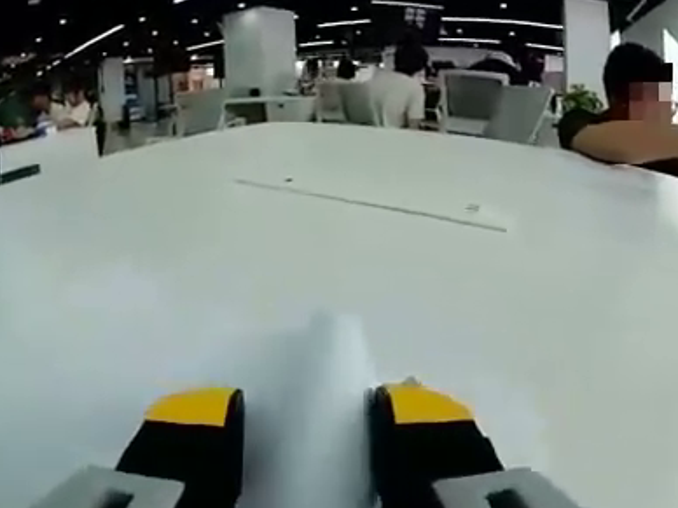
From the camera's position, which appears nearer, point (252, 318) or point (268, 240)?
point (252, 318)

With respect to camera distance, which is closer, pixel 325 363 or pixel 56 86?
pixel 325 363

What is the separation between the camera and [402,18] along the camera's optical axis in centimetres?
238.2

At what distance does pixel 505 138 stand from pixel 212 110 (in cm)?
190.8

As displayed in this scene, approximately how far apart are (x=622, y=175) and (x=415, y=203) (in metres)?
0.49

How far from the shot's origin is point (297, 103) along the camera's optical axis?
3301 millimetres

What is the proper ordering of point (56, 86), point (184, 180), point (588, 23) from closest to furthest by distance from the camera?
point (184, 180)
point (588, 23)
point (56, 86)

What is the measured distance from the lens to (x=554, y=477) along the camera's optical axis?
0.09 metres

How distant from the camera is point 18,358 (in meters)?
0.12

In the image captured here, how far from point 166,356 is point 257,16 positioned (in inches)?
250.22

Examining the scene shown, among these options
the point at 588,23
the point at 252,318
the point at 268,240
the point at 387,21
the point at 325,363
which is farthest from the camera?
the point at 588,23

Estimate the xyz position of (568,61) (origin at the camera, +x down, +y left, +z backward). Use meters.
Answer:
(-2.515, -3.222, -3.811)

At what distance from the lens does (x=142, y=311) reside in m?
0.17

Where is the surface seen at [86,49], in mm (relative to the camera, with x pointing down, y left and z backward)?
(-3153, 3906, -4084)

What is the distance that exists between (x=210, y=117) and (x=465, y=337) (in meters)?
2.40

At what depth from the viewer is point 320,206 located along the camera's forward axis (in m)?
0.33

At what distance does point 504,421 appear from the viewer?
0.367 feet

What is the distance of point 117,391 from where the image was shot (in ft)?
0.39

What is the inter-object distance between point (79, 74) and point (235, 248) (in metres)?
6.16

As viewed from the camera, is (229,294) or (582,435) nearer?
(582,435)

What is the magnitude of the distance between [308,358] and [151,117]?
5.52 metres

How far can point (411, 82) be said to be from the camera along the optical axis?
2128mm

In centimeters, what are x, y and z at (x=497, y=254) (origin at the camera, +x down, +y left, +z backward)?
(0.1, -10.8, -23.7)
